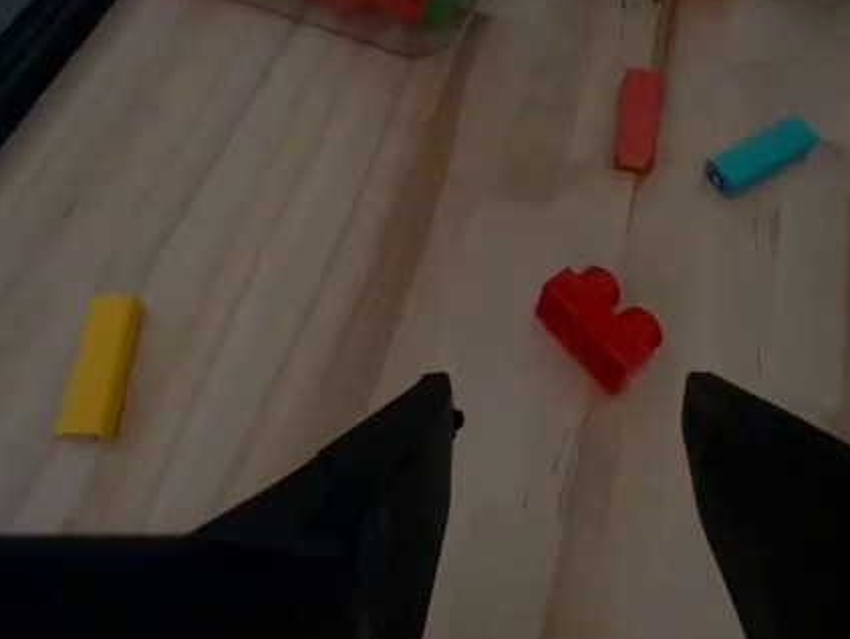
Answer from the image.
Query: Sweeping across the image from its right edge, which of the red block near (609, 339) or the long yellow block near (103, 359) would the gripper draw level with first? Answer in JSON.
Result: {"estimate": "the red block"}
Query: Which direction, as seen by the camera, would carry the long yellow block near (103, 359) away from the red block near (609, 339) rather than toward it: left or right? Answer in JSON.
Result: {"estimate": "left"}
